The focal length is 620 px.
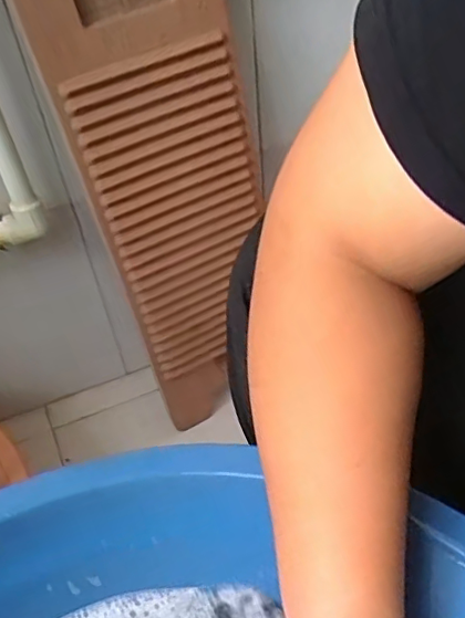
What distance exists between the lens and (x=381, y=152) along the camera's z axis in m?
0.263

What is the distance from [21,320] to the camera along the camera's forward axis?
0.873 m

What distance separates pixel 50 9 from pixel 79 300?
1.284 ft

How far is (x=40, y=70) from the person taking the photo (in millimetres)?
612

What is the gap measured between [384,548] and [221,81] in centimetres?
55.2

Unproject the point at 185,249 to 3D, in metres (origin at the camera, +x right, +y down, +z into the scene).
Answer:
(-0.053, -0.064, 0.759)

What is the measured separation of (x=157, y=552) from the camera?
0.381 metres

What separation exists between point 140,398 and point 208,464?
61.9 cm

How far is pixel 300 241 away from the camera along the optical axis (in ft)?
0.954

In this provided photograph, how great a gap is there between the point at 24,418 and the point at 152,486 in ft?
2.114

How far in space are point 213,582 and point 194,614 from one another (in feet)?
0.077

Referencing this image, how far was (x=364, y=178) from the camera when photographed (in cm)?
27.0

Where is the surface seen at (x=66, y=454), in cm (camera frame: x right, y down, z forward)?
(-24.4, 22.2, 91.3)

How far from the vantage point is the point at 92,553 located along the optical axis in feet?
1.240

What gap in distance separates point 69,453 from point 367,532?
72.6 centimetres

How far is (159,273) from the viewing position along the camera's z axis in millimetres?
758

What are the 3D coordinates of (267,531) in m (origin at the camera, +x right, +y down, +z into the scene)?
(0.022, 0.140, 0.371)

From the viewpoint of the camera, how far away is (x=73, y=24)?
60.7 centimetres

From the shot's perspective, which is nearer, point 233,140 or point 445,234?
point 445,234
